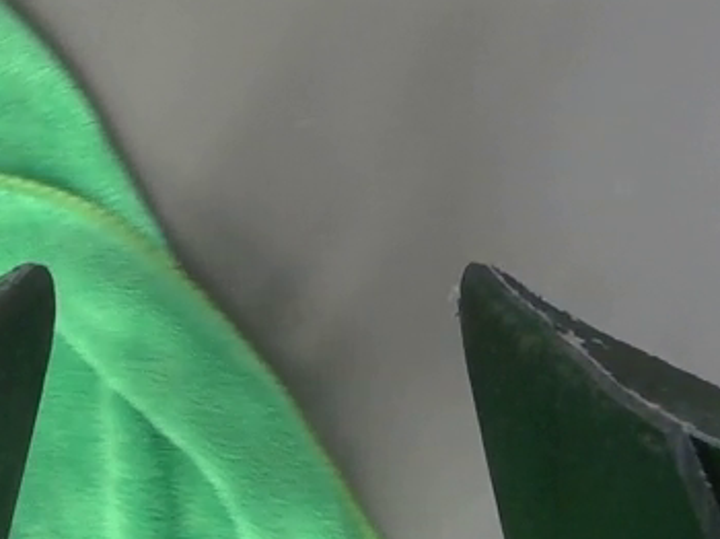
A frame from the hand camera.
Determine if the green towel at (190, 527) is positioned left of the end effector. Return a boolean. true
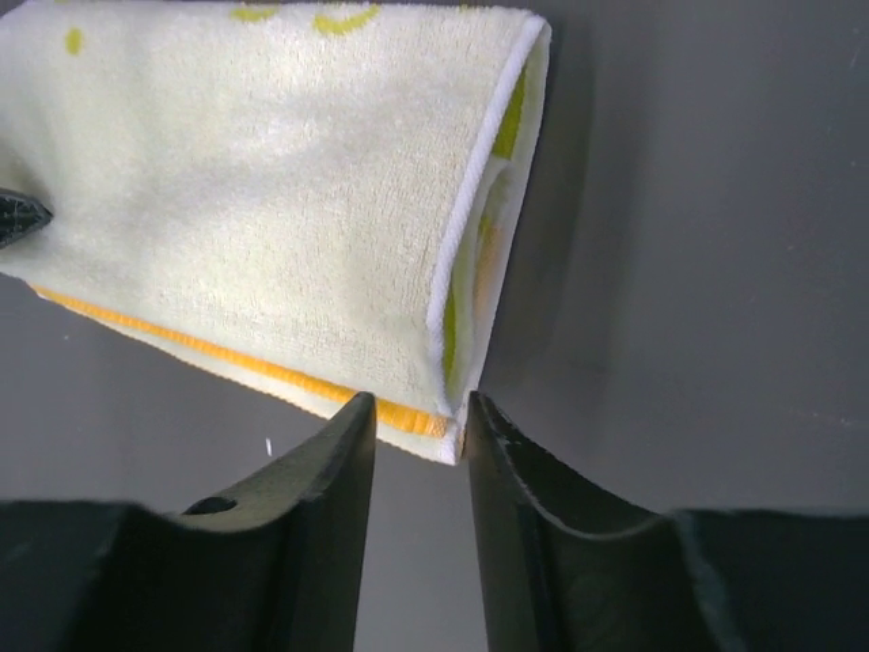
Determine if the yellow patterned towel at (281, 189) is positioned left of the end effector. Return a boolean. true
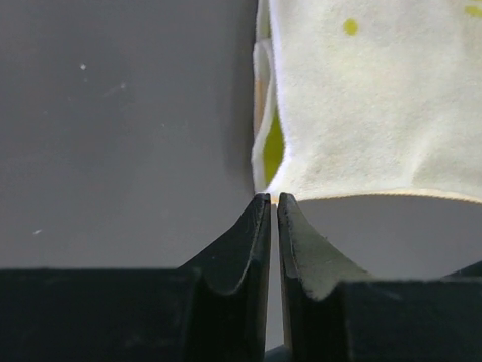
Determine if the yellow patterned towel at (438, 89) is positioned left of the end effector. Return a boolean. false
